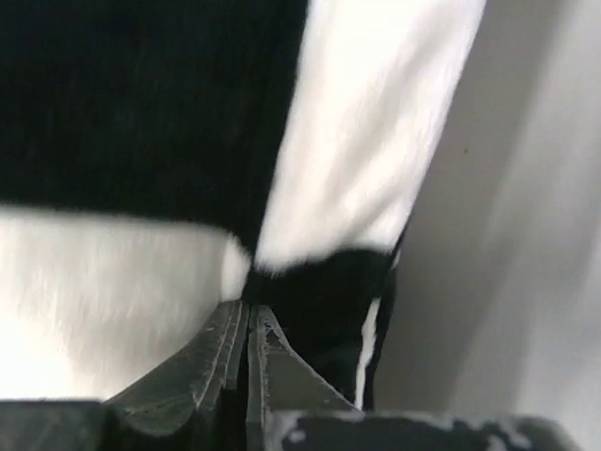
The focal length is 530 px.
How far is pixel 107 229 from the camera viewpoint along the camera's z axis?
6.45 inches

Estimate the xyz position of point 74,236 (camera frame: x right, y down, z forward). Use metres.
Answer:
(-0.073, 0.003, 0.164)

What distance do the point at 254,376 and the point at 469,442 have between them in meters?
0.062

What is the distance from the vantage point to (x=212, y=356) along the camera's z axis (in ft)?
0.323

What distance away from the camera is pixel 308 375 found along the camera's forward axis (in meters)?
0.091

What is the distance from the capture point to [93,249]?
6.45 inches

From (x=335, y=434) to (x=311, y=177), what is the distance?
0.127 m

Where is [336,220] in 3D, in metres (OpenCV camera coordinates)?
(0.010, -0.001, 0.161)

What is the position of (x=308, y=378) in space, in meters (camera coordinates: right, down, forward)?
(0.001, 0.026, 0.089)

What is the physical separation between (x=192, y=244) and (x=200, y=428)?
10.8 cm

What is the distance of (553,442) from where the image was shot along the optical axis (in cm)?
3.4

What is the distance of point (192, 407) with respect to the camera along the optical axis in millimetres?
73

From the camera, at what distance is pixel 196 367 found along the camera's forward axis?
92mm

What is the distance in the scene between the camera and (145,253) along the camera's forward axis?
6.49 inches

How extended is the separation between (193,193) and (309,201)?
37 mm

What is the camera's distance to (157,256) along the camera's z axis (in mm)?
165

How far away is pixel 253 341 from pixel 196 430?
4.7 cm
